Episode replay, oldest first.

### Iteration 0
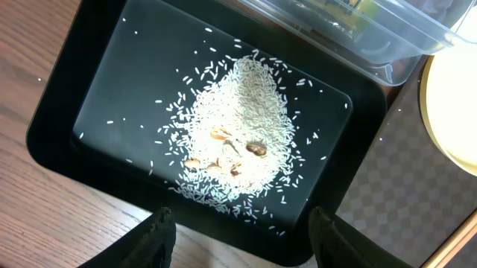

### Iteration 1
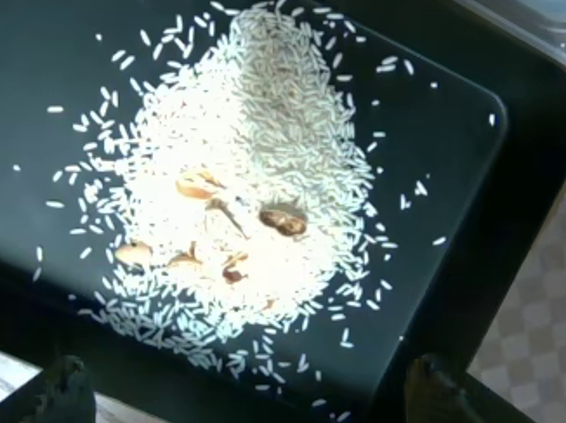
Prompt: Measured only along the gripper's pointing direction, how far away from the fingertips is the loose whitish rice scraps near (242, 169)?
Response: 15.1 centimetres.


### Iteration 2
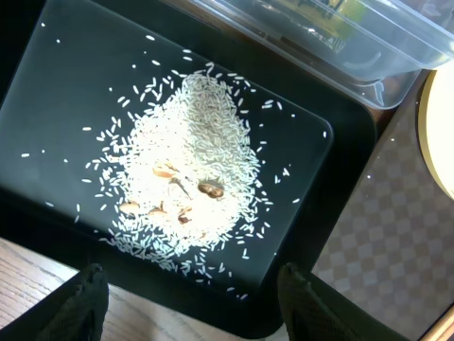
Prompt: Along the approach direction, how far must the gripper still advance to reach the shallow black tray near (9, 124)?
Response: 15.6 centimetres.

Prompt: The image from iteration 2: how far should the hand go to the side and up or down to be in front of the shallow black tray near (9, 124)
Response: 13.9 centimetres to the left, then 0.1 centimetres up.

